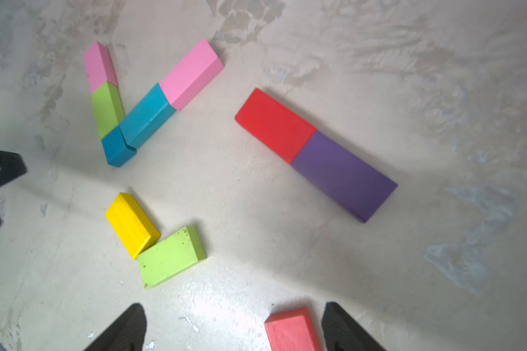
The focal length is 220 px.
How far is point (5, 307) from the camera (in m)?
0.298
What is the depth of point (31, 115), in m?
0.338
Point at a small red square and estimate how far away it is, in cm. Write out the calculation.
Location: (293, 341)
Opposite edges: (271, 349), (317, 335)
Size in pixels = sqrt((317 - 271)^2 + (349 - 335)^2) = 48 px
Real size: about 3.3 cm
Distance from the camera = focal length * real size / size in pixels = 220 * 3.3 / 48 = 15.1 cm
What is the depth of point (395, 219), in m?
0.147
